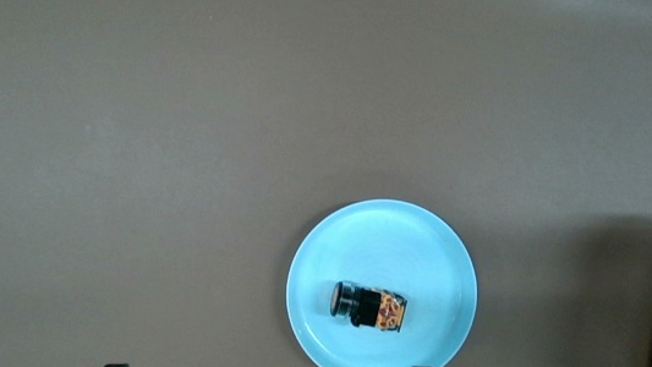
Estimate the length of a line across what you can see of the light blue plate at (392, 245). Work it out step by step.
Real size ≈ 18.5 cm
Edges: (296, 337), (465, 250)
Apparent size = √((465 - 296)² + (337 - 250)²) = 190 px
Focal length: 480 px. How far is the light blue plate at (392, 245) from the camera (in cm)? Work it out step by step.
Depth = focal length · real size / apparent size = 480 · 18.5 / 190 = 46.7 cm
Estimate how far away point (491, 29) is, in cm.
47.4
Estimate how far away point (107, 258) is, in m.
0.47
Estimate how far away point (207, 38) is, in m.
0.47
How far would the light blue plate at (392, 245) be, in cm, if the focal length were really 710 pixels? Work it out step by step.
Depth = focal length · real size / apparent size = 710 · 18.5 / 190 = 69.1 cm
